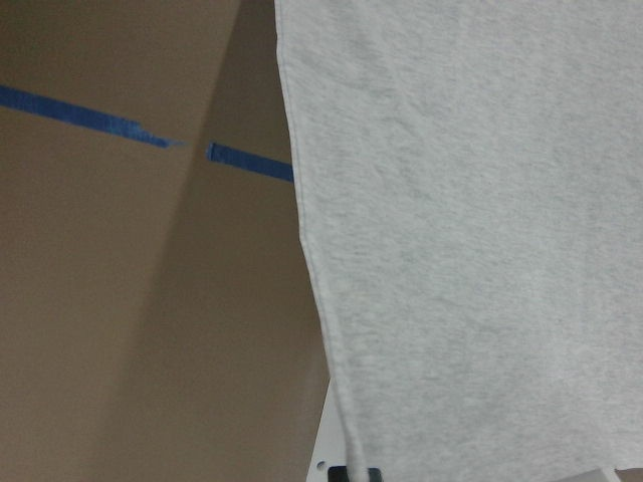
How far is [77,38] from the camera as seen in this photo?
242 mm

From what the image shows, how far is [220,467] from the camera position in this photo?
0.975ft

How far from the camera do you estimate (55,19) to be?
238 mm

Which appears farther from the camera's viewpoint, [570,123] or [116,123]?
[570,123]

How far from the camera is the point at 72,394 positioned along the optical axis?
268mm

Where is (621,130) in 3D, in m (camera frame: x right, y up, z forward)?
(0.186, 0.071, 0.290)

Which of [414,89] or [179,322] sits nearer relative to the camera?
[414,89]

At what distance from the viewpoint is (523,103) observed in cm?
27.6

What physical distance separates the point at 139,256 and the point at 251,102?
4.28 inches

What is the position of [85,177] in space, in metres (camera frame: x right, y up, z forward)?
(-0.128, 0.036, 0.252)

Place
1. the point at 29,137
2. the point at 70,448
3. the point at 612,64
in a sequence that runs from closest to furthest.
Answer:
the point at 29,137
the point at 70,448
the point at 612,64

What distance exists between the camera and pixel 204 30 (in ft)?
0.84

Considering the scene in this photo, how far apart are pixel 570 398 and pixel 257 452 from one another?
190mm

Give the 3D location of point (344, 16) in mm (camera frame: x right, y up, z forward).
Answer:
(12, 122, 250)

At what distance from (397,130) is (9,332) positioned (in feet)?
0.78

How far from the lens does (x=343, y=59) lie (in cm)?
24.8

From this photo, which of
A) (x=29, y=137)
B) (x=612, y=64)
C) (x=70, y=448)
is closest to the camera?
(x=29, y=137)

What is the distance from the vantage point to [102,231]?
0.26 meters

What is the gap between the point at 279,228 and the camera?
0.28 metres

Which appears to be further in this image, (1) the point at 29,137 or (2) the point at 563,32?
(2) the point at 563,32

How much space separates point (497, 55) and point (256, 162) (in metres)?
0.15

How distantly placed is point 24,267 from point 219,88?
0.473 feet

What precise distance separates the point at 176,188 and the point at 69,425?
0.15 meters
